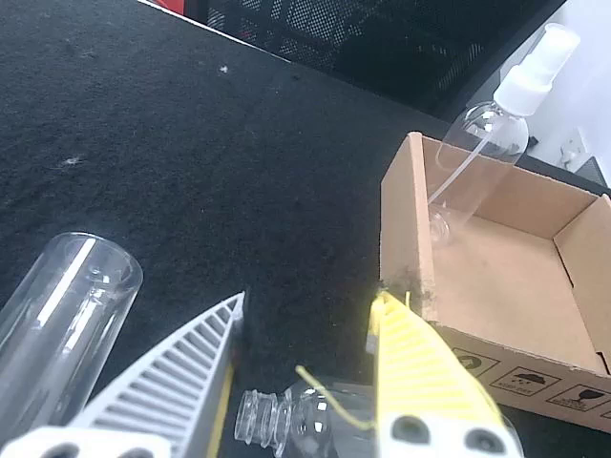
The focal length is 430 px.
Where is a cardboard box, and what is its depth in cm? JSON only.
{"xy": [514, 295], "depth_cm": 28.3}
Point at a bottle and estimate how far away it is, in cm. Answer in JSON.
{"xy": [491, 131], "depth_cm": 24.9}
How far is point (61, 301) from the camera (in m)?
0.185
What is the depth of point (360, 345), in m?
0.222
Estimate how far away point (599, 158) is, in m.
1.285
